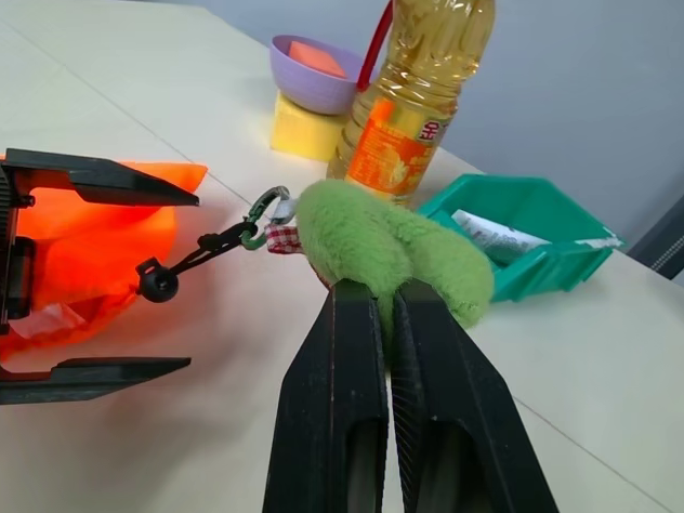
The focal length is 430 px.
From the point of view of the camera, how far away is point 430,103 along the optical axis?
1.252ft

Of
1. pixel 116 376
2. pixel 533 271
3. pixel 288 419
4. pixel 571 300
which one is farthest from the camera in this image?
pixel 571 300

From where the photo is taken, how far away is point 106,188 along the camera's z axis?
0.179 metres

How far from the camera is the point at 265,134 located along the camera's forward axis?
519 millimetres

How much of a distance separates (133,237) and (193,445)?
0.138 m

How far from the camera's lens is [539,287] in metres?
0.411

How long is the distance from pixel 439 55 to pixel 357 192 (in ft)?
0.990

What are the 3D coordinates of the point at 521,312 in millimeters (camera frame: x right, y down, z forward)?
(169, 52, 403)

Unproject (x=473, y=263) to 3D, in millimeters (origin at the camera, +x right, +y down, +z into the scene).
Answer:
(34, 2, 109)

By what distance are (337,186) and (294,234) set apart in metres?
0.022

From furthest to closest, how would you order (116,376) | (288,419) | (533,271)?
(533,271)
(116,376)
(288,419)

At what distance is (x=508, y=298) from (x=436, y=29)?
0.793ft

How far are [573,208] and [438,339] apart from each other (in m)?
0.459

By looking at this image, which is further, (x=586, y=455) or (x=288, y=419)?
(x=586, y=455)

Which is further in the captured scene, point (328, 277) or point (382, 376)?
point (328, 277)

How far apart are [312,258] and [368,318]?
32mm

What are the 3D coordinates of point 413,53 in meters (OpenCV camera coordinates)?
(0.062, -0.174, 0.365)

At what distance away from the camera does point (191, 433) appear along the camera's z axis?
0.735 feet

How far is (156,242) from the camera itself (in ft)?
0.938

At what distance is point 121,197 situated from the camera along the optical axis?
7.52 inches

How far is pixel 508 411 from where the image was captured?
0.062 m

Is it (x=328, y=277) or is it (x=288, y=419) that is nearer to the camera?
(x=288, y=419)

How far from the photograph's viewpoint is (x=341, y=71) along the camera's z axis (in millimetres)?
495
